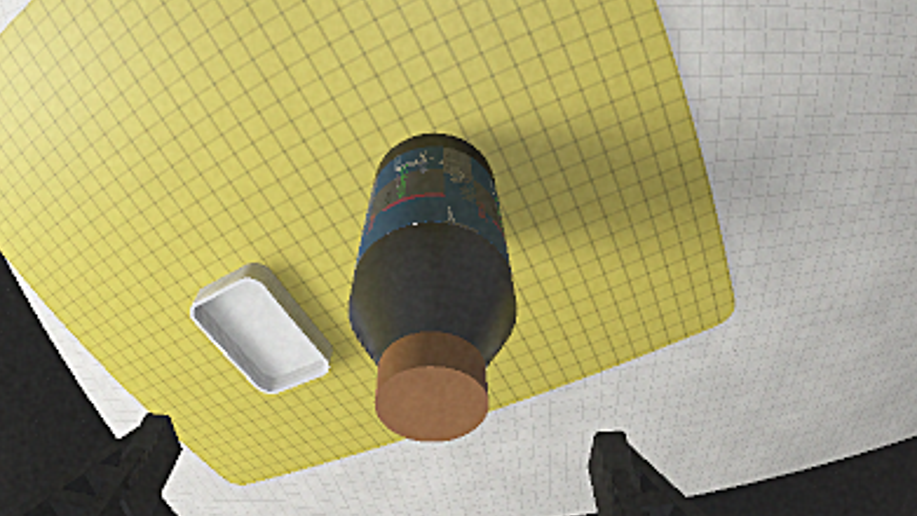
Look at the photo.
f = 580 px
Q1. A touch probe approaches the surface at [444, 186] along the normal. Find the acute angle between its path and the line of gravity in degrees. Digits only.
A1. 90

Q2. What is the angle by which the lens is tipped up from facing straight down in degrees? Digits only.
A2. 34

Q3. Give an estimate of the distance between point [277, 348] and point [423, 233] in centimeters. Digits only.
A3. 16.3

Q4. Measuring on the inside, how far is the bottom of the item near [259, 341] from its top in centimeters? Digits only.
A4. 1.1

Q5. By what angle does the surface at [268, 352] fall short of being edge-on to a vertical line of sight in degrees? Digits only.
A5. 90

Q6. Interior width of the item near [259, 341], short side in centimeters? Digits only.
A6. 4.4

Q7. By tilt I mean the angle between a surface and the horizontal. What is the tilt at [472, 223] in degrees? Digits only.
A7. 90

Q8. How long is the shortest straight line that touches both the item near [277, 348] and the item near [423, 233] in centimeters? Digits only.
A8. 6.4

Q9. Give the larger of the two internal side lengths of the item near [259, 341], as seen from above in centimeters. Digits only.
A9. 6.6

